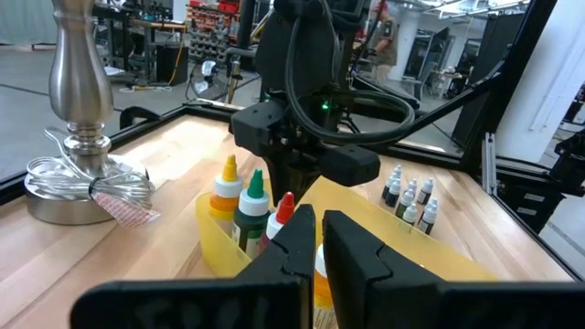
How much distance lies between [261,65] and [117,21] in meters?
4.42

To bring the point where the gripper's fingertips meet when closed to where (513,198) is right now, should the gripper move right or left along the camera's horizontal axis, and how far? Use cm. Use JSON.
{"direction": "right", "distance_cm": 55.6}

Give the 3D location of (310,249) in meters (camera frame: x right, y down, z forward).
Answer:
(0.004, 0.020, 0.071)

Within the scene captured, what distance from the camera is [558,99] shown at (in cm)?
307.0

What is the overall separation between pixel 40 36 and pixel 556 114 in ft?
20.97

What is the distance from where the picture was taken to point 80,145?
1.166ft

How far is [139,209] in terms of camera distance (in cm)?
34.3

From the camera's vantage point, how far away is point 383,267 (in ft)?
0.21

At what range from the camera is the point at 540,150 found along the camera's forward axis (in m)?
3.18

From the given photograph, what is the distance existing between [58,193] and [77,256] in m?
0.09

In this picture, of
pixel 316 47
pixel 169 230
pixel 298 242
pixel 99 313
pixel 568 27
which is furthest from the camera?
pixel 568 27

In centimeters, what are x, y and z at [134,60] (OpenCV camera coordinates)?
(-212.9, -142.1, 390.4)

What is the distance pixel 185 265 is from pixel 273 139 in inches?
7.24

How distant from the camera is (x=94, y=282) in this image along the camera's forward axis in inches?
11.95

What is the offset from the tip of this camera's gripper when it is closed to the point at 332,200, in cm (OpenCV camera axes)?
(3.8, 2.4, 27.6)

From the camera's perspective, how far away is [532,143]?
3.25m

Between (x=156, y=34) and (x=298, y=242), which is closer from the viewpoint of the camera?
(x=298, y=242)

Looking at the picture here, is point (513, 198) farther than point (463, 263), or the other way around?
point (513, 198)

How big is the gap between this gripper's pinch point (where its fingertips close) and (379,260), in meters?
0.04

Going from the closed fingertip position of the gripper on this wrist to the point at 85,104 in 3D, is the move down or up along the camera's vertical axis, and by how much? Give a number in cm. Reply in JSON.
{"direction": "up", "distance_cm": 9.0}

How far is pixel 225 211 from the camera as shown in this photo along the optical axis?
0.31 m

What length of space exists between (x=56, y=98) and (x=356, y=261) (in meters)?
0.39

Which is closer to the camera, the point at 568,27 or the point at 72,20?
the point at 72,20

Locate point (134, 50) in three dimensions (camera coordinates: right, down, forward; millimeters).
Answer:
(-2122, -1550, 3888)

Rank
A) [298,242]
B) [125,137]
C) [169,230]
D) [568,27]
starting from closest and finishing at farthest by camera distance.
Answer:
1. [298,242]
2. [169,230]
3. [125,137]
4. [568,27]

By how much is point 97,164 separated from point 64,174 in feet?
0.14

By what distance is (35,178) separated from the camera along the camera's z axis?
37.1 centimetres
